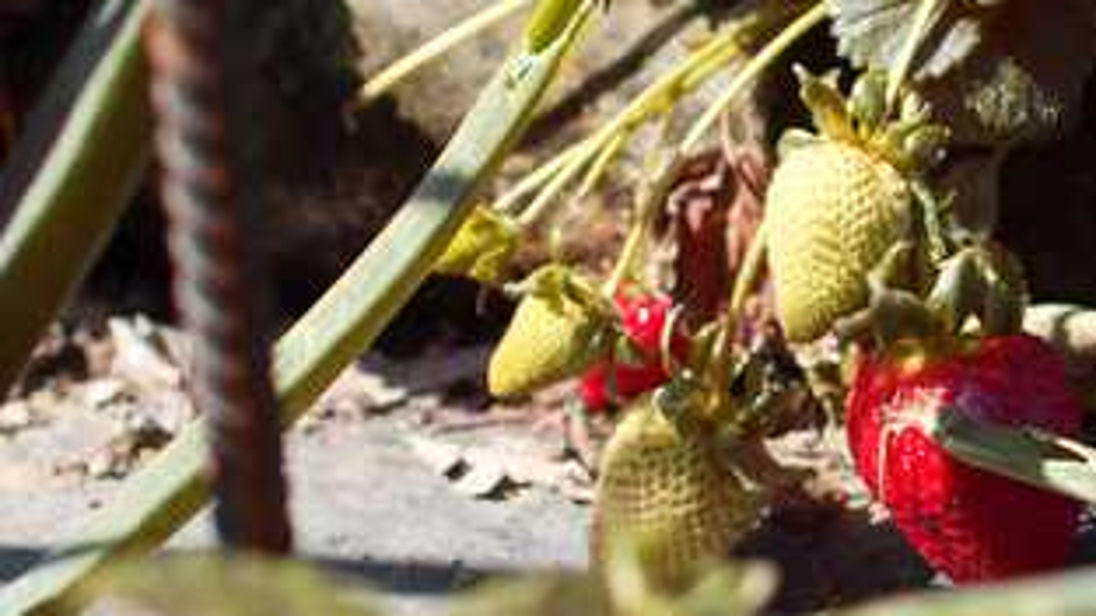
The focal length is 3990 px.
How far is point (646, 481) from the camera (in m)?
0.627
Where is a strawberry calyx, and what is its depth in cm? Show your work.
Pixel: (870, 120)
Endpoints: (803, 99), (947, 145)
Size in the image = sqrt((947 - 803)^2 + (145 - 99)^2) = 151 px
Physical size ≈ 2.4 cm
Depth = focal length * physical size / size in the image = 3990 * 2.4 / 151 = 63.4 cm
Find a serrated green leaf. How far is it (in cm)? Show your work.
Pixel: (1024, 68)
Endpoints: (954, 131), (1094, 5)
Size in the image = sqrt((1094 - 954)^2 + (131 - 5)^2) = 188 px
Physical size ≈ 3.2 cm
Depth = focal length * physical size / size in the image = 3990 * 3.2 / 188 = 67.9 cm
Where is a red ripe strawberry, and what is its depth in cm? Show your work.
Pixel: (947, 484)
Endpoints: (922, 358), (1017, 575)
Size in the image = sqrt((1017 - 922)^2 + (575 - 358)^2) = 237 px
Physical size ≈ 3.7 cm
Depth = focal length * physical size / size in the image = 3990 * 3.7 / 237 = 62.3 cm
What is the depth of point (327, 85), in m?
0.781
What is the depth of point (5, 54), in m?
0.810
